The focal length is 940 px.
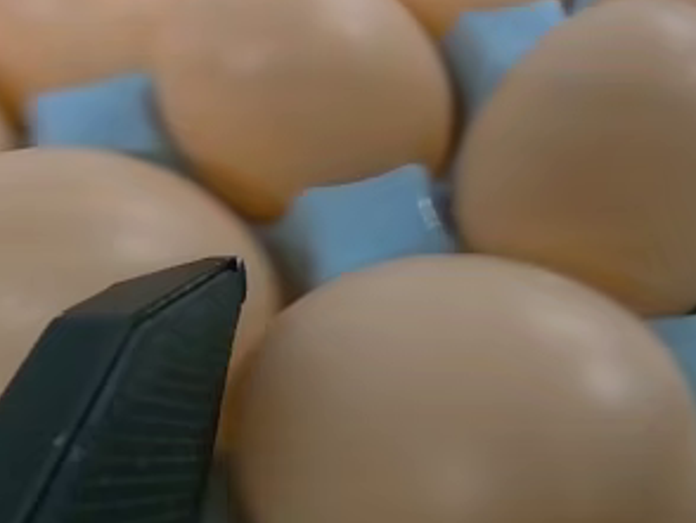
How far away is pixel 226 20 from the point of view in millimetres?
138

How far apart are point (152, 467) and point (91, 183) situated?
1.93 inches

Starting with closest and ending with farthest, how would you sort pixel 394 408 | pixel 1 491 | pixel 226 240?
pixel 1 491 < pixel 394 408 < pixel 226 240

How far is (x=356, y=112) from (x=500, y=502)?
7.0cm

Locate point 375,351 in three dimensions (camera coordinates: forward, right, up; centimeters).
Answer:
(9.1, 0.3, -0.9)

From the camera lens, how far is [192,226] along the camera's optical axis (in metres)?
0.118

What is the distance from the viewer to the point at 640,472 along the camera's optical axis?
0.084 meters

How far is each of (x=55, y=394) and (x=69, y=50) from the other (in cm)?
10.1

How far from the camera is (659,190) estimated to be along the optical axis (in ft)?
0.369

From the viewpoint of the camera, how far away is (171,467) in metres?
0.082

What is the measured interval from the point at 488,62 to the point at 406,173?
2.8 centimetres

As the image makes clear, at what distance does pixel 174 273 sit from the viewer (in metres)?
0.093

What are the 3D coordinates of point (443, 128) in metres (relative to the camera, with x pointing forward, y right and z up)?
(0.146, 0.015, 0.021)

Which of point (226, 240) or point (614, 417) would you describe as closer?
point (614, 417)

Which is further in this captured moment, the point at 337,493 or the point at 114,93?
the point at 114,93

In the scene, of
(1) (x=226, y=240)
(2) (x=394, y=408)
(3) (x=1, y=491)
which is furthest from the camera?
(1) (x=226, y=240)

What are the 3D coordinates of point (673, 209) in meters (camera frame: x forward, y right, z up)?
(0.114, 0.041, 0.007)

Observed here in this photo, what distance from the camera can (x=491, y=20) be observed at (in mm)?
158

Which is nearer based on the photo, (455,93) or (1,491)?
(1,491)

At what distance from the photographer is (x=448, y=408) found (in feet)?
0.280

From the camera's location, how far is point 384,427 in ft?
0.285

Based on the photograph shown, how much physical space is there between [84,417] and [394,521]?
31 millimetres

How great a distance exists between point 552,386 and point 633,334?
13mm
